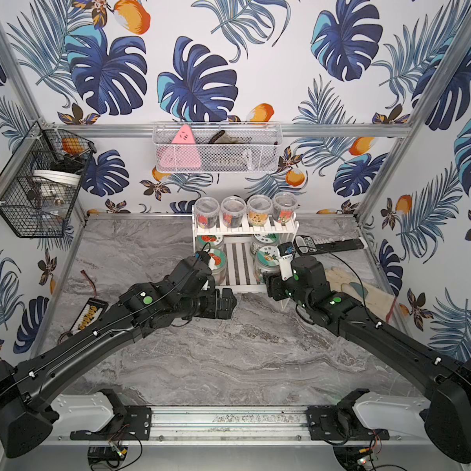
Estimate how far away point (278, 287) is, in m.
0.752
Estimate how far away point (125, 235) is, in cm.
117.4
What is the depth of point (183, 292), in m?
0.544
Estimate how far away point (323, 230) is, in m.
1.200
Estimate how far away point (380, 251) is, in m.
1.150
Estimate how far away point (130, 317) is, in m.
0.473
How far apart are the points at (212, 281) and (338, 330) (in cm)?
27.3
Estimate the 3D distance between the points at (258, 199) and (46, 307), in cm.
80.6
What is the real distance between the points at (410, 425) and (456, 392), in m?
0.151
